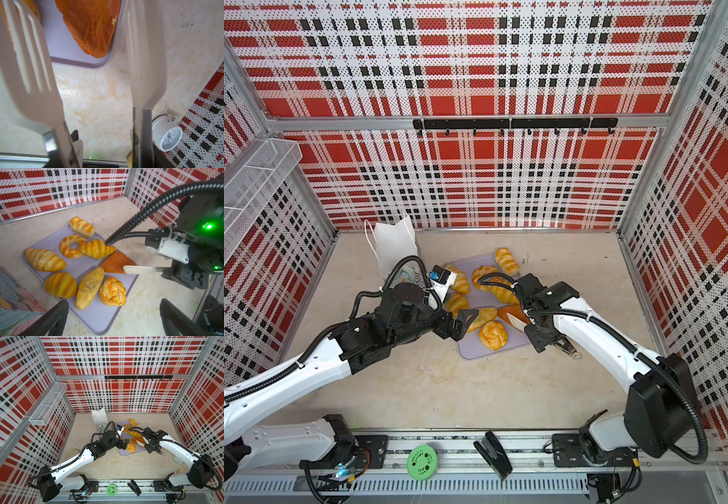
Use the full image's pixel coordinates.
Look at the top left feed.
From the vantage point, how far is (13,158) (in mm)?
194

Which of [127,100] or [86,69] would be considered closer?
[86,69]

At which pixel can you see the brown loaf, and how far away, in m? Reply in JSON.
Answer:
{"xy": [91, 26], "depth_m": 0.130}

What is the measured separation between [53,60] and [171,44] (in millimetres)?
250

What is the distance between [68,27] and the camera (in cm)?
12.5

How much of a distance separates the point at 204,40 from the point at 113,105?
0.278m

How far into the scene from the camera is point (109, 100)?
22.2 centimetres

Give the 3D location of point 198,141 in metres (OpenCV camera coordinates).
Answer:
(0.296, 0.186, 0.344)

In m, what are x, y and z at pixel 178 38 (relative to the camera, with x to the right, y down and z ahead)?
(0.153, -0.098, 0.225)

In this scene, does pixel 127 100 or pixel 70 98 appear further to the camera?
pixel 127 100

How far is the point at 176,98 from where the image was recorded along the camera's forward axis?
0.964ft

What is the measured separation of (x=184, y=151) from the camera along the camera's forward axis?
1.207 feet

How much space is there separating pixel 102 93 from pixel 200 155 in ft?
1.281

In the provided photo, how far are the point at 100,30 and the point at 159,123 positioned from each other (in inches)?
10.77

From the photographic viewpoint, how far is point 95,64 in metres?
0.179

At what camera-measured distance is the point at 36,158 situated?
0.699 ft

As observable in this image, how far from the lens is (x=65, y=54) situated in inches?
6.23

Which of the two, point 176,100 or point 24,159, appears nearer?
point 24,159
